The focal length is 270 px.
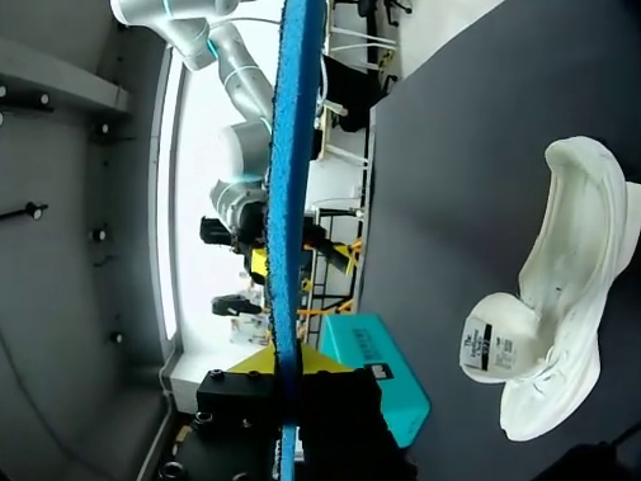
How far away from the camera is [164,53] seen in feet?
7.619

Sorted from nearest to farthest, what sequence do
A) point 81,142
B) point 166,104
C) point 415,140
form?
point 415,140, point 81,142, point 166,104

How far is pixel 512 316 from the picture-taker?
16.5cm

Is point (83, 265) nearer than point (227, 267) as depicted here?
Yes

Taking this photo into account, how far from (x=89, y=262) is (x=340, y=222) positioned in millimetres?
3118

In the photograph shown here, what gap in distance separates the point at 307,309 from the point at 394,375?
251.8 cm

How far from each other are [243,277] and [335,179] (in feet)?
5.555

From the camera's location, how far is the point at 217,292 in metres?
3.357

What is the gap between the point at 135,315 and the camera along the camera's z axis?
2907 mm

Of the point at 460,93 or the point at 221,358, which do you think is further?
the point at 221,358

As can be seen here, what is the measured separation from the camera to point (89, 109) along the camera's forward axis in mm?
1801

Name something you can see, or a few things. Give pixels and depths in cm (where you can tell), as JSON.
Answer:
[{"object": "insole", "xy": [290, 185], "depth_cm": 6.0}, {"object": "shoe", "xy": [565, 276]}]

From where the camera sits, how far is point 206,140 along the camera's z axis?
291.5cm

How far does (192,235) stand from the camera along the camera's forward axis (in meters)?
3.161

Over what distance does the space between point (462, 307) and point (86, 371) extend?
3579 mm

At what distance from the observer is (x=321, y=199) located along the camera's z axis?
3.185 metres

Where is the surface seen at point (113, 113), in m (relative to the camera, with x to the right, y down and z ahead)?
(-2.371, -1.527, 2.184)

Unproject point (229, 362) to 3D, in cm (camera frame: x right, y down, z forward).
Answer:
(-130.6, 180.3, 349.1)
